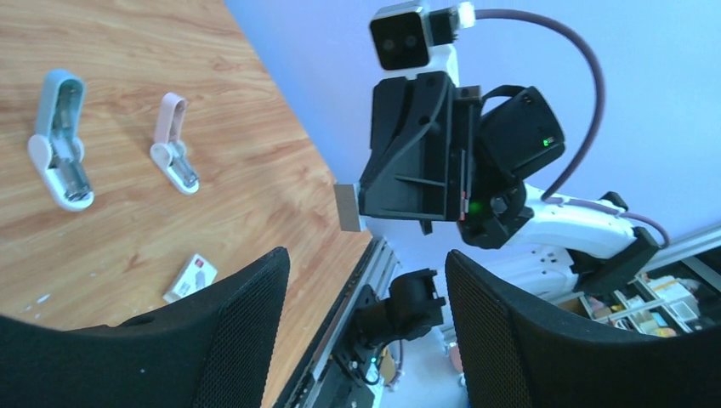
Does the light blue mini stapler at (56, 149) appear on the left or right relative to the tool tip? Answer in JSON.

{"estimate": "left"}

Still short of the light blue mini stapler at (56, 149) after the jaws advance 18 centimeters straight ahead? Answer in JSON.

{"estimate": false}

